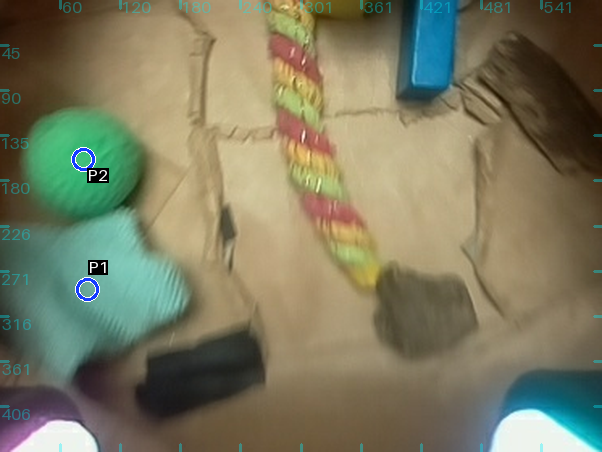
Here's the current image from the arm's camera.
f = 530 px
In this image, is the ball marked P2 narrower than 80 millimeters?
yep
